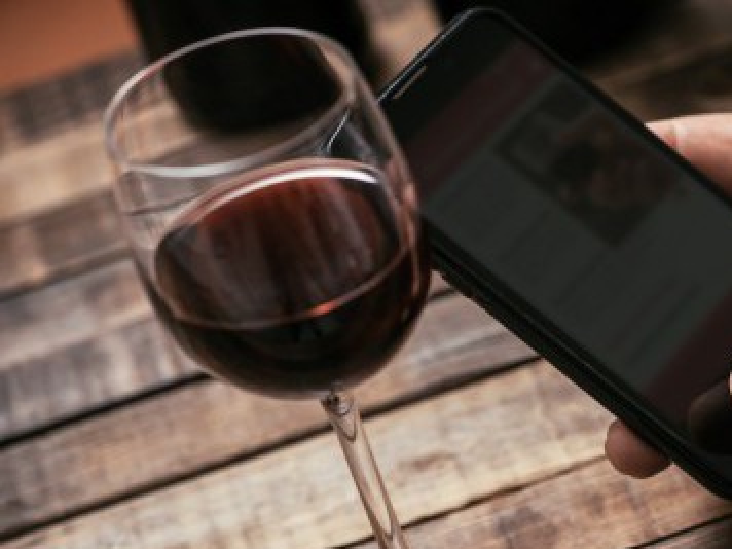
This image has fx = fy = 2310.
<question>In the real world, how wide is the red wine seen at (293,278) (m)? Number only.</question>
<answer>0.065</answer>
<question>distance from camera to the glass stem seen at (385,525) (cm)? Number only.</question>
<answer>61.1</answer>
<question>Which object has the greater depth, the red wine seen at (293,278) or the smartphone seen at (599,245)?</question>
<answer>smartphone</answer>
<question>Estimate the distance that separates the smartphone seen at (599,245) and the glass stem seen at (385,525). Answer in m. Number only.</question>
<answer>0.116</answer>
